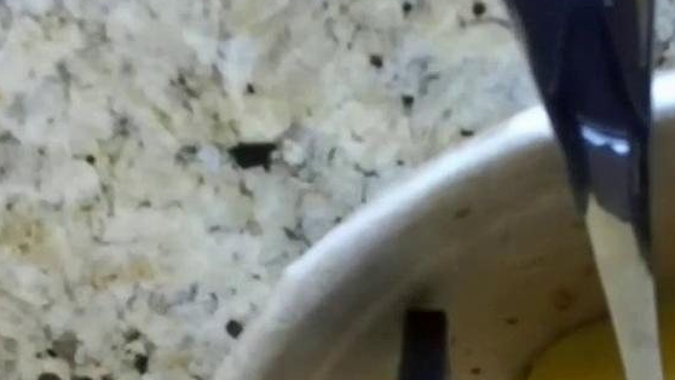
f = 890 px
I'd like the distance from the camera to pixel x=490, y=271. around 0.160 m
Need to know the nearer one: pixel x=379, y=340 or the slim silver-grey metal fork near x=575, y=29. the slim silver-grey metal fork near x=575, y=29
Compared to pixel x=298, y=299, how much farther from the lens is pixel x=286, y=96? around 0.062 m
